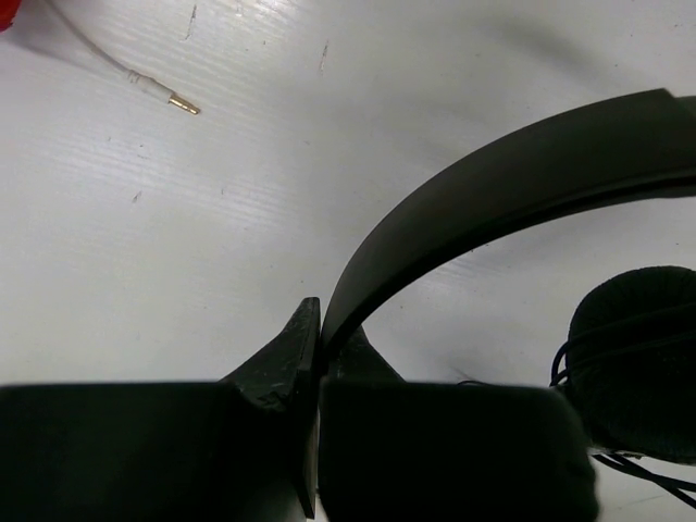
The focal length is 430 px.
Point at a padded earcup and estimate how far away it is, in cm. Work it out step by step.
Position in the image: (634, 397)
Endpoints: (631, 271), (631, 449)
Size in pixels = 449 - 271 = 178 px
True size ≈ 6.5 cm
Depth = focal length × true size / size in pixels = 430 × 6.5 / 178 = 15.7 cm
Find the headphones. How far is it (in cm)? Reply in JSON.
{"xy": [622, 149], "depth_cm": 5.8}
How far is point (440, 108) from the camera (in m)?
0.230
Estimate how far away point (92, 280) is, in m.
0.278
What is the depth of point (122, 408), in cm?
3.3
